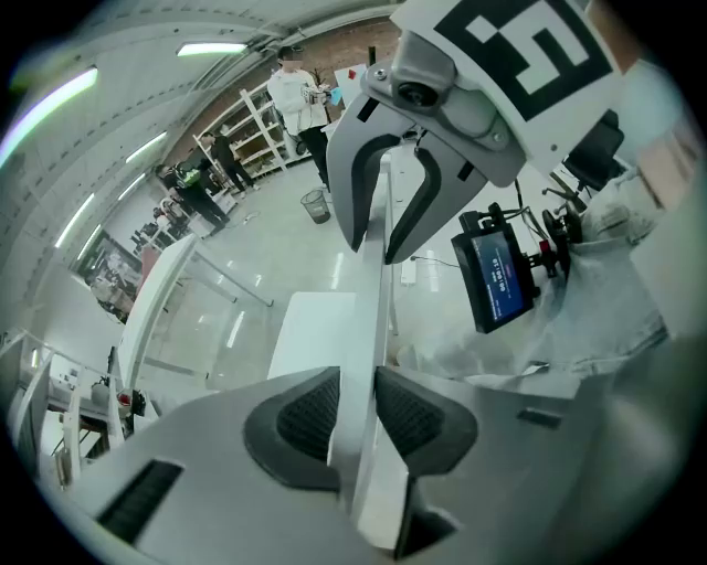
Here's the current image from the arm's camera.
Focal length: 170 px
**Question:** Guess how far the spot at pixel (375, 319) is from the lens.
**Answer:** The range from the camera to the spot at pixel (375, 319) is 108 millimetres.

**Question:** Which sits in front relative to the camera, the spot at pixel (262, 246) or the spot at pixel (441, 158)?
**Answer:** Of the spot at pixel (262, 246) and the spot at pixel (441, 158), the shallower in depth is the spot at pixel (441, 158).

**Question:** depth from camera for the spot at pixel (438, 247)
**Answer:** The distance between the lens and the spot at pixel (438, 247) is 1146 millimetres.

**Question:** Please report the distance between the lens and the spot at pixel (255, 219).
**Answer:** From the lens, the spot at pixel (255, 219) is about 2204 millimetres away.

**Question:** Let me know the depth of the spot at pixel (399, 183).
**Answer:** Along the camera's viewing axis, the spot at pixel (399, 183) is 1701 millimetres out.

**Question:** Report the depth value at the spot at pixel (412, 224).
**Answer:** Along the camera's viewing axis, the spot at pixel (412, 224) is 113 millimetres out.

